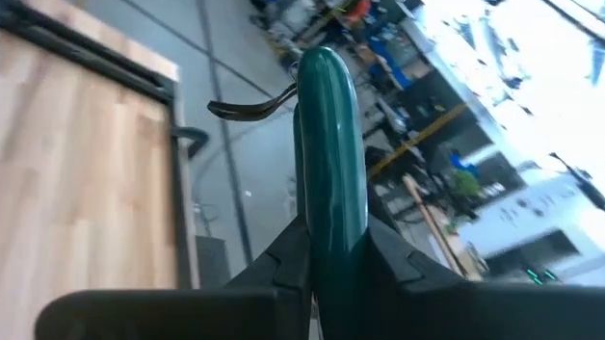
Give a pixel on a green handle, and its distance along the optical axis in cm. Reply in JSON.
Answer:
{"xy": [328, 141], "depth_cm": 8.8}

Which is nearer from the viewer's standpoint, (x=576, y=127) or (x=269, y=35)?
(x=576, y=127)

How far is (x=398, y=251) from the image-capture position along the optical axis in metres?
0.074

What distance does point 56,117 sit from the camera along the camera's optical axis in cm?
50.2

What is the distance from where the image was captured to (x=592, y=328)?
35 mm

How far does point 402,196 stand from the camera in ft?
9.047

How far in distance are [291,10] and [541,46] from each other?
354.1 cm

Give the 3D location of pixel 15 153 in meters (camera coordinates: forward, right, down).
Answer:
(0.428, -0.400, -0.023)

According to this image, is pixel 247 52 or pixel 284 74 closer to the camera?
pixel 247 52

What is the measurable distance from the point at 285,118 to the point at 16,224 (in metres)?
3.231

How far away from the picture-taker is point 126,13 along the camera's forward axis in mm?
2343

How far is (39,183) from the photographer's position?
43.0cm

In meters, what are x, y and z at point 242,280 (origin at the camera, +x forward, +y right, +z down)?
(0.060, -0.012, 0.022)

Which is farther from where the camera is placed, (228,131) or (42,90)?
(228,131)

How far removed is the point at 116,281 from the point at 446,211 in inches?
115.66

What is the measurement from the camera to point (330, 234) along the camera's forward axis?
0.275 ft

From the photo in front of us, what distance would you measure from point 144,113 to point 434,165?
2724 millimetres

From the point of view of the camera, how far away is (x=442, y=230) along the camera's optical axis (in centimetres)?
242.3
